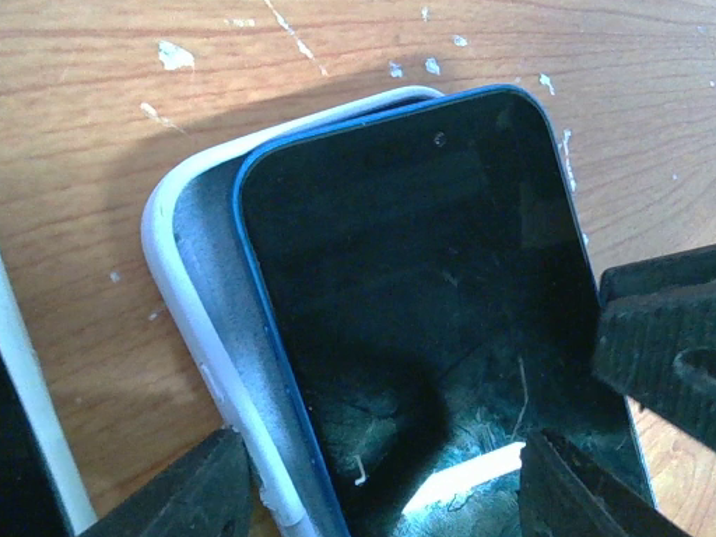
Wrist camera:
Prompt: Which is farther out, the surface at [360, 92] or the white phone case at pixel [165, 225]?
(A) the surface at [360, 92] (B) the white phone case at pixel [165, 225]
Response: (A) the surface at [360, 92]

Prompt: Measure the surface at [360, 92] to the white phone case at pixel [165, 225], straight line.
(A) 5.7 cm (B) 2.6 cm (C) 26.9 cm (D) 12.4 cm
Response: (A) 5.7 cm

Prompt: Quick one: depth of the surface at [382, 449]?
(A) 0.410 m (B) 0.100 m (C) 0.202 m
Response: (B) 0.100 m

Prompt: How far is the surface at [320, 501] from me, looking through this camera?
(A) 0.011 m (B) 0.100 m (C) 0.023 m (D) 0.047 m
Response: (B) 0.100 m

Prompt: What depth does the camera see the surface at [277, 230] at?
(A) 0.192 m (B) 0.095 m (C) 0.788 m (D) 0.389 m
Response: (B) 0.095 m

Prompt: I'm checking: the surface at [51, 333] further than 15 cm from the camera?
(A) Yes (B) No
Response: (B) No

